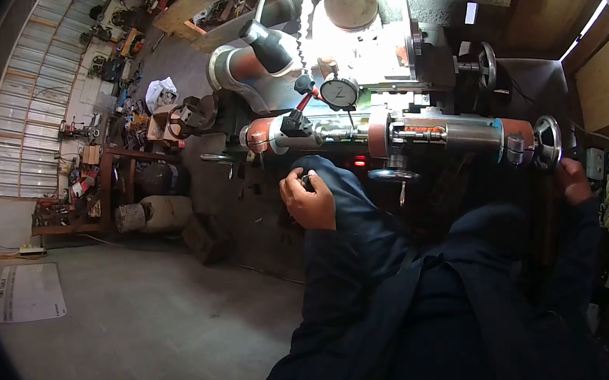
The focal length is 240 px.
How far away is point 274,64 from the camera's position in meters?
0.385

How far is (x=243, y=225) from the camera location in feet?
4.740

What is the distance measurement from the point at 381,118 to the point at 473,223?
36.1 centimetres

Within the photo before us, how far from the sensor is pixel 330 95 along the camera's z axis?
342 mm

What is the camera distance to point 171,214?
1541mm

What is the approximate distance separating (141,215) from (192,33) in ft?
3.954

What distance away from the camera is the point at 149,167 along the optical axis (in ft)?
5.113

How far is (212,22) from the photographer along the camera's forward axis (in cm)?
173.5

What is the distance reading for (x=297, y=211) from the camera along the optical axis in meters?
0.471

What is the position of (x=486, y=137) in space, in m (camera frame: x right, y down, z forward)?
(0.293, -0.084, 0.300)

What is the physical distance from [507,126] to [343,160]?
53.3 cm

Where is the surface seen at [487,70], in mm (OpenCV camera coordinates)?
(396, -263, 364)

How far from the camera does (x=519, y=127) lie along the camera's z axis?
257 millimetres

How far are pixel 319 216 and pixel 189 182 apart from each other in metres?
1.557

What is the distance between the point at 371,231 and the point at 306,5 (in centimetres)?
45.4

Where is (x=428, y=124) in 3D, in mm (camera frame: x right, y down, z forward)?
(228, -122, 392)

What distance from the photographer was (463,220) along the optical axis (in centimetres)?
49.4
